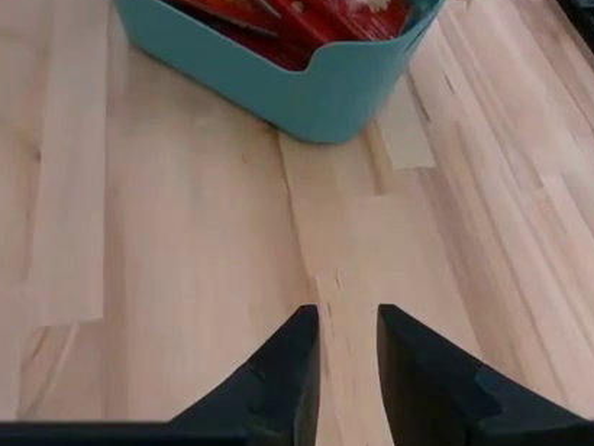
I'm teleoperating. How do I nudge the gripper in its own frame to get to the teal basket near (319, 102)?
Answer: Left 2mm, up 32mm, forward 264mm
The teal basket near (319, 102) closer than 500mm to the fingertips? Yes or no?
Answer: Yes
